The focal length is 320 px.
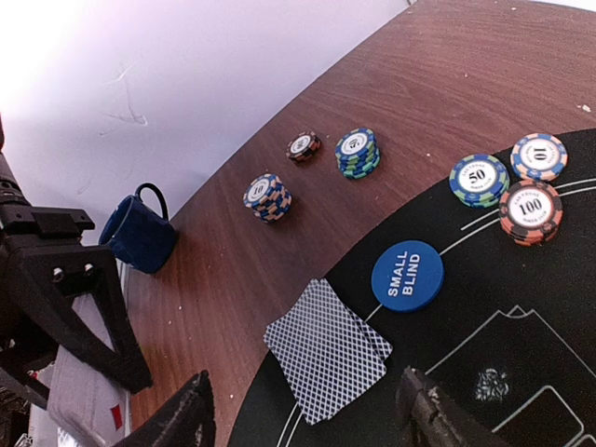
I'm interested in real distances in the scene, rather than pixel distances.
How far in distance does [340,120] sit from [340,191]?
108 mm

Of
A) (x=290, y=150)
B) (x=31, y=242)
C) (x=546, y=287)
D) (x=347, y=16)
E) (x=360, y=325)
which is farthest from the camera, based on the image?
(x=347, y=16)

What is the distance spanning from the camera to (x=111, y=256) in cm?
15.3

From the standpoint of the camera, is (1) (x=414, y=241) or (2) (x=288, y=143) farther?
(2) (x=288, y=143)

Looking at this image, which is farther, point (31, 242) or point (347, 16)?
point (347, 16)

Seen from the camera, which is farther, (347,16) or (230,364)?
(347,16)

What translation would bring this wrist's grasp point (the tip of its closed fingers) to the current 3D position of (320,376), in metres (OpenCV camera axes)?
(0.010, 0.045, 0.095)

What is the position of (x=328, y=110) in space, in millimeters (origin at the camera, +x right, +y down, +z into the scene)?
(32, -136, 373)

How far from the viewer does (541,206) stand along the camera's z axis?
145mm

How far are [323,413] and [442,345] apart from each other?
0.082m

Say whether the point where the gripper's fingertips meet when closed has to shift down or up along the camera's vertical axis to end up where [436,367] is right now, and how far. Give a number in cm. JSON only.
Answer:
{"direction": "down", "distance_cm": 2.5}

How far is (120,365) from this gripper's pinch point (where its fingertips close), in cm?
8.8

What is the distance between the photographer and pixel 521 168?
0.172 metres

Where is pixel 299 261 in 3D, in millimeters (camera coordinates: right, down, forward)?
(-3, 33, 262)

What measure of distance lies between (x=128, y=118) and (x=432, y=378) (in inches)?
20.10

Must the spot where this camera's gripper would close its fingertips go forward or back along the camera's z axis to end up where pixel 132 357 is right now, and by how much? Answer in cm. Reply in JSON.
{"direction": "forward", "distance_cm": 3.5}

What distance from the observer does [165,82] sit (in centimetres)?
42.4

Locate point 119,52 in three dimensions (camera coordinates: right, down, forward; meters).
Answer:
(-0.273, -0.251, 0.371)

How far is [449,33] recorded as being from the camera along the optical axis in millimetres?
319

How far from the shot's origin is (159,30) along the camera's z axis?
37.7 cm

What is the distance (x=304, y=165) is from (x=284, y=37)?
0.871 feet

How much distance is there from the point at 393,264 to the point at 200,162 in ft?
1.363

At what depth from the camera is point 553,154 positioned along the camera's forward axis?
0.160 m

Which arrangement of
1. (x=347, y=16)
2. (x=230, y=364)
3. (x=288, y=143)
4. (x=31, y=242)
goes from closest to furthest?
(x=31, y=242), (x=230, y=364), (x=288, y=143), (x=347, y=16)

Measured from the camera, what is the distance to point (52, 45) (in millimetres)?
316

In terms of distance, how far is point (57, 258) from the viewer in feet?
0.378

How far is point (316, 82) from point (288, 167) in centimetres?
17.7
